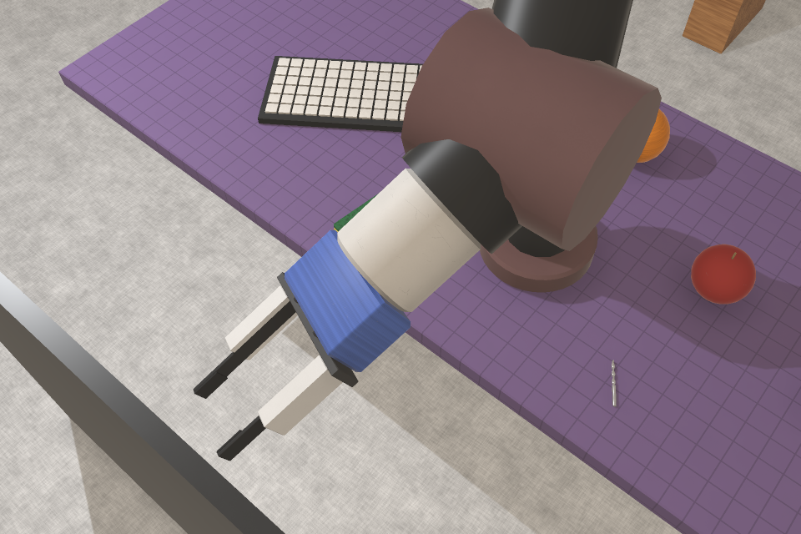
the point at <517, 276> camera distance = 92.3 centimetres
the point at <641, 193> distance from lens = 102.7 centimetres
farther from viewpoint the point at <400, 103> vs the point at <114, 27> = The point at <114, 27>
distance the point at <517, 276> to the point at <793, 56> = 180.1 centimetres
